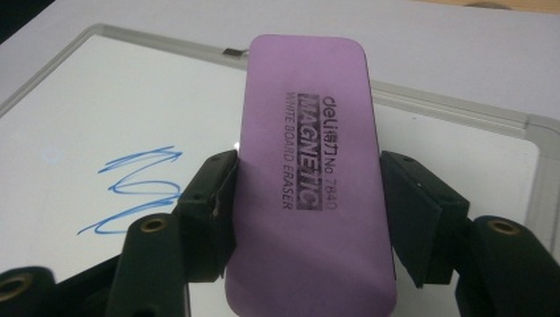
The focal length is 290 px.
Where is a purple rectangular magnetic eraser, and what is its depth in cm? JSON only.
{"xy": [309, 267], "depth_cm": 7.7}
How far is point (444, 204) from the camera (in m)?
0.064
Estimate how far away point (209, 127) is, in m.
0.214
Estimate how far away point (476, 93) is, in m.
0.189
